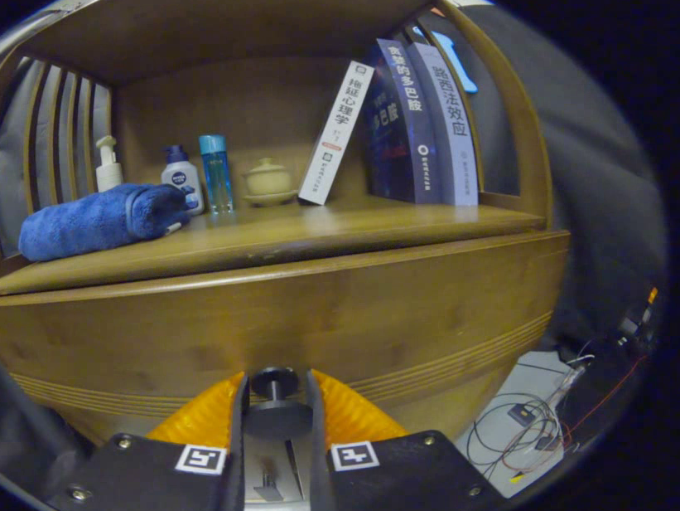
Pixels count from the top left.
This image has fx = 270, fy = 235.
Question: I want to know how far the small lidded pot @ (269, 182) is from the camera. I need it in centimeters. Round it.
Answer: 36

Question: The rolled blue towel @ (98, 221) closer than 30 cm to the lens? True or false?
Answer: true

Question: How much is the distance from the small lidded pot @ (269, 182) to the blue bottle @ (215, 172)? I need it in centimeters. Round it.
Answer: 9

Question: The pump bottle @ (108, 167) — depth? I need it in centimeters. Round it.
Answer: 28

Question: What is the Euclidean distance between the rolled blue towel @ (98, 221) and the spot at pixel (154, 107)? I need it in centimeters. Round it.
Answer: 38

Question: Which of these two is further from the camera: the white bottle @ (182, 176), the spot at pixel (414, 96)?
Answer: white bottle @ (182, 176)

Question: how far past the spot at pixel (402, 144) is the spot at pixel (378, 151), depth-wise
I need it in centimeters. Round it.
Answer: 9

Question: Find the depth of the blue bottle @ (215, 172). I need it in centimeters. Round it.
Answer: 35

